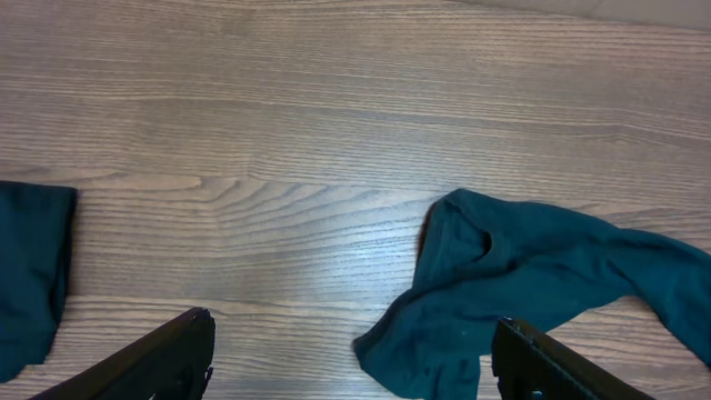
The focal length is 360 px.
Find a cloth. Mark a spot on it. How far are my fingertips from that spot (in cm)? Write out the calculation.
Where the fingertips would meet: at (353, 328), depth ≈ 9.5 cm
Cloth: at (38, 206), depth ≈ 31.6 cm
Forward = object depth − fingertip depth = 31.6 − 9.5 = 22.1 cm
Right of the fingertips ≈ -28.1 cm
Down from the fingertips ≈ -2.9 cm
Total distance = √(forward² + right² + down²) = √(22.1² + (-28.1)² + (-2.9)²) = 35.9 cm
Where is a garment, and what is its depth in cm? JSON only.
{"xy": [529, 261], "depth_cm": 37.5}
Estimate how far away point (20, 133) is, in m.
0.366
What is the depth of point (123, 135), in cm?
37.7
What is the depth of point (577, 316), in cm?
38.7
